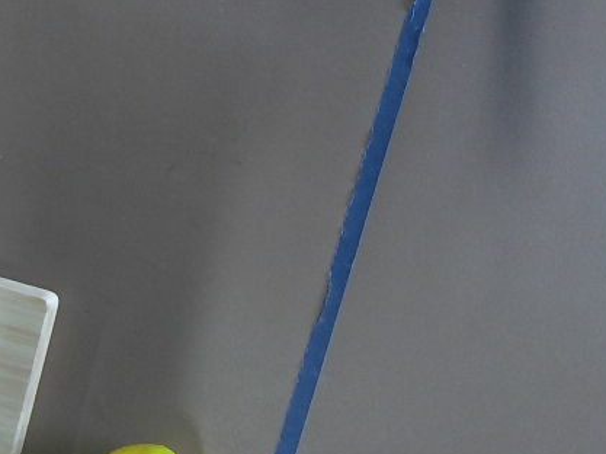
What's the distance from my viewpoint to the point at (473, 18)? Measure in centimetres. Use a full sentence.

The range from the camera to the point at (473, 18) is 32.5 centimetres.

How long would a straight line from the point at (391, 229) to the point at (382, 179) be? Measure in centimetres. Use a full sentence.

distance from the point at (391, 229) to the point at (382, 179) is roughly 2.5 centimetres

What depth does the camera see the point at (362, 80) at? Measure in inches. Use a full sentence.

From the lens, the point at (362, 80) is about 12.8 inches away.

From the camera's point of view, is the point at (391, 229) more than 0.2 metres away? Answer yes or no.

Yes.

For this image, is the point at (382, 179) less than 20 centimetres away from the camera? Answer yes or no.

No.

